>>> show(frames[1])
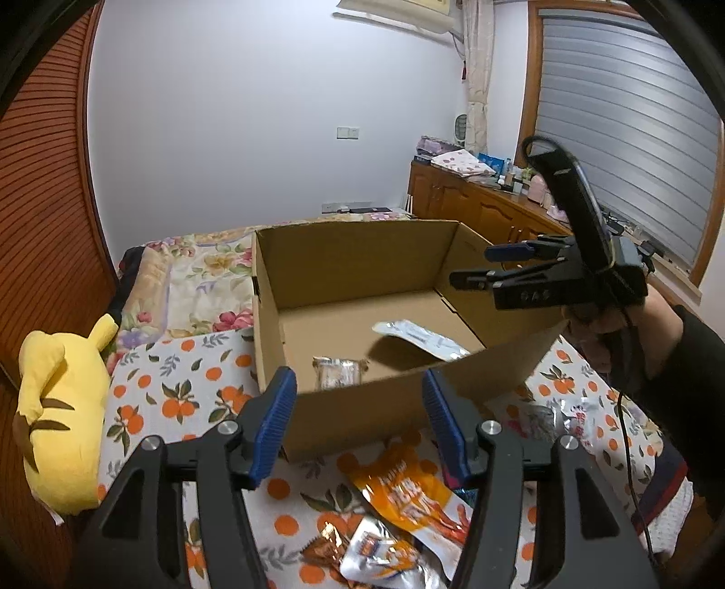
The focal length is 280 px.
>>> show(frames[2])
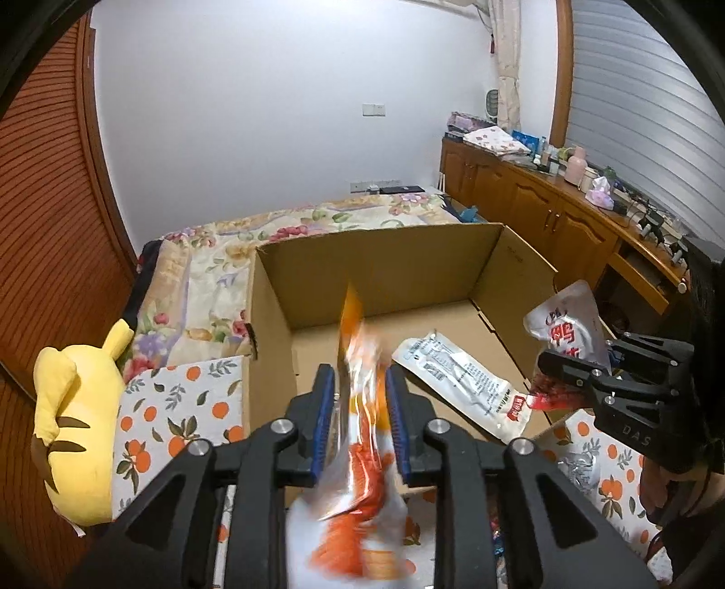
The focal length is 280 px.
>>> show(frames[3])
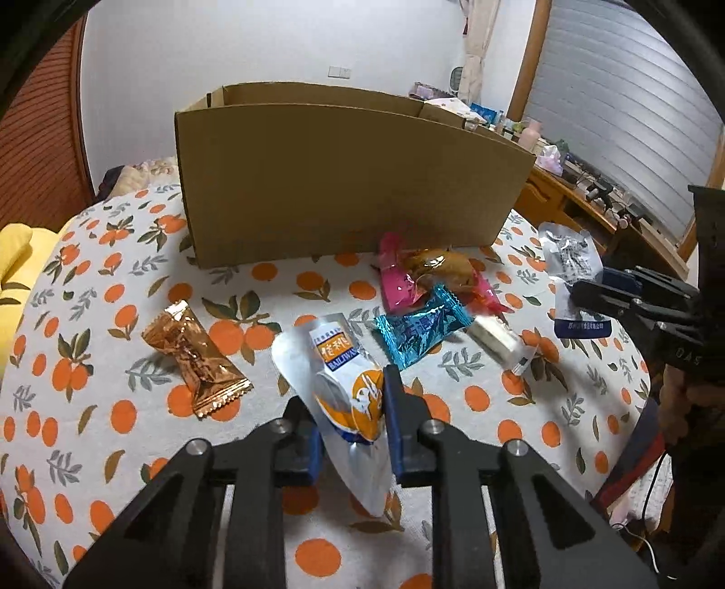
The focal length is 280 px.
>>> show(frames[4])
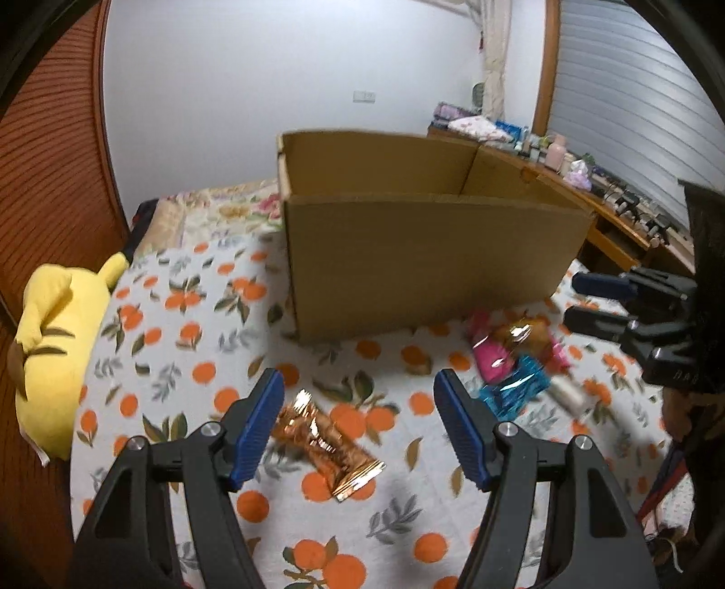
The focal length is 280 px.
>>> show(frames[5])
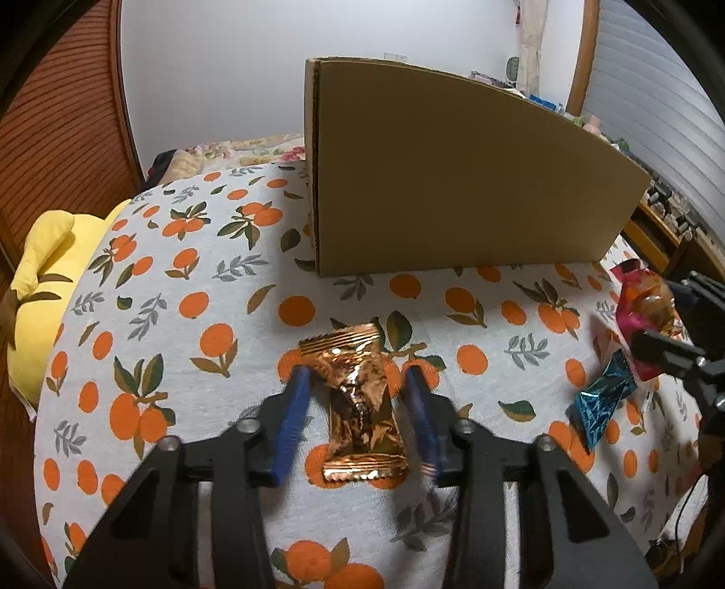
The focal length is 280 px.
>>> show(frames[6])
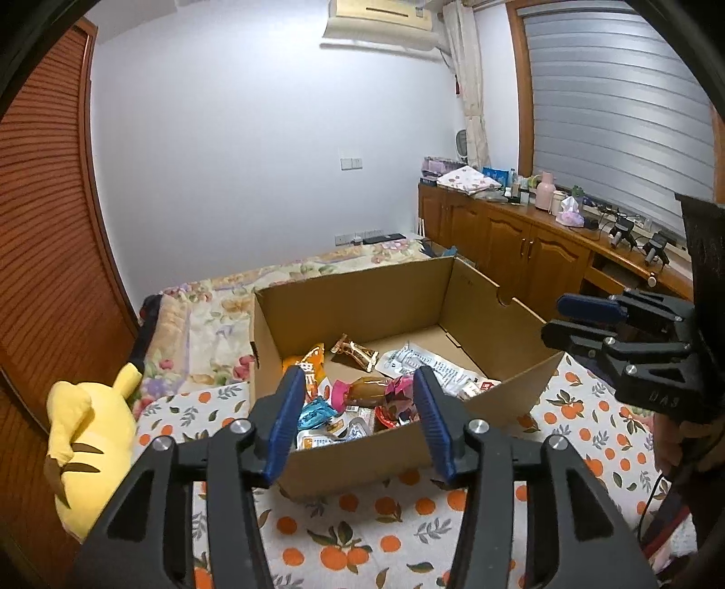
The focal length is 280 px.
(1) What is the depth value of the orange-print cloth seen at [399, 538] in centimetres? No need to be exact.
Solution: 19 cm
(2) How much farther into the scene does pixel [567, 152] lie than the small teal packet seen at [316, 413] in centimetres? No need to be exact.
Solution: 93 cm
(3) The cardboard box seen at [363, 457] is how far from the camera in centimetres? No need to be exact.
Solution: 18 cm
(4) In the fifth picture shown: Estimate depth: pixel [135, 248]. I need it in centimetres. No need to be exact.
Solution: 18 cm
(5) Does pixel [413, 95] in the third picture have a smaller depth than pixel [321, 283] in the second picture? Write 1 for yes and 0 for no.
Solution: 0
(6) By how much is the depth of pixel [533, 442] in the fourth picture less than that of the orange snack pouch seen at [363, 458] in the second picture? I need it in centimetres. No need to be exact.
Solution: 2 cm
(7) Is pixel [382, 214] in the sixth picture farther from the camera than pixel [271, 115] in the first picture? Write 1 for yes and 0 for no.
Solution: 1
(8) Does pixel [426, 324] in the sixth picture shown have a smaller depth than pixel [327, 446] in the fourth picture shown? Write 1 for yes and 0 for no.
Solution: 0
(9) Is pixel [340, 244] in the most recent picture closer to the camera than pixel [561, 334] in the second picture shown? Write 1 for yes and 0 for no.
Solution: 0
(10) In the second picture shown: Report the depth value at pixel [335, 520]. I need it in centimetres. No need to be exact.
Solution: 7 cm
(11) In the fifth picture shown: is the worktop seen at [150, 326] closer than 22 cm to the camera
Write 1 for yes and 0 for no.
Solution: 1
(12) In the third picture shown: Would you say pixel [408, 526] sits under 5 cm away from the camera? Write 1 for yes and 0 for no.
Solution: 0
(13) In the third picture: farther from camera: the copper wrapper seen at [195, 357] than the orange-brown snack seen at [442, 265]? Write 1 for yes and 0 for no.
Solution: 0
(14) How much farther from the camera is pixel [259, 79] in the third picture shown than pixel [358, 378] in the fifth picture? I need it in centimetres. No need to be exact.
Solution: 121 cm
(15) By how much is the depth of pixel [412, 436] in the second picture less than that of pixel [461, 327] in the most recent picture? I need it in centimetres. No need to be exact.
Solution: 33 cm
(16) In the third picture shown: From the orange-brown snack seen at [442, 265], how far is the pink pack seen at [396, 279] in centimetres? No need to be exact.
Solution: 3 cm
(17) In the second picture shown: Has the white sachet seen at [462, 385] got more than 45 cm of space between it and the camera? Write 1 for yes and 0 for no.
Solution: 0
